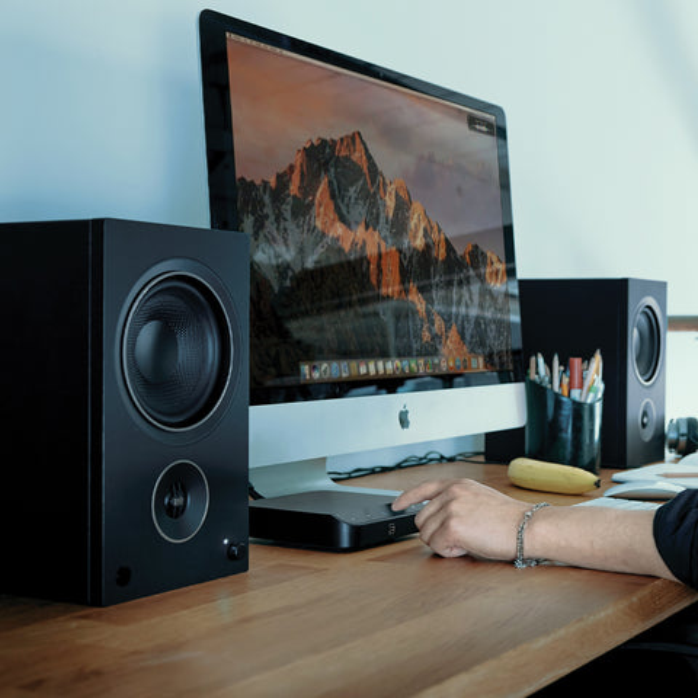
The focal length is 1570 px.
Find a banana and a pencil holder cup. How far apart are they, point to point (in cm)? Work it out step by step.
Banana: at (551, 477), depth ~ 189.6 cm
Pencil holder cup: at (563, 428), depth ~ 202.2 cm
Difference across the image ~ 6.2 cm
Depth difference = 202.2 - 189.6 = 12.6 cm
Straight-line distance = sqrt(difference across the image**2 + depth difference**2) = sqrt(6.2**2 + 12.6**2) = 14.0 cm
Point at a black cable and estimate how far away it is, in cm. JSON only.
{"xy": [407, 464], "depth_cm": 218.8}
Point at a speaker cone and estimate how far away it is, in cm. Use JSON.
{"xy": [176, 351], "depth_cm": 140.8}
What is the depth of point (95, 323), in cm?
132.2
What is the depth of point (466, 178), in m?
1.982
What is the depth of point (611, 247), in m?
2.930
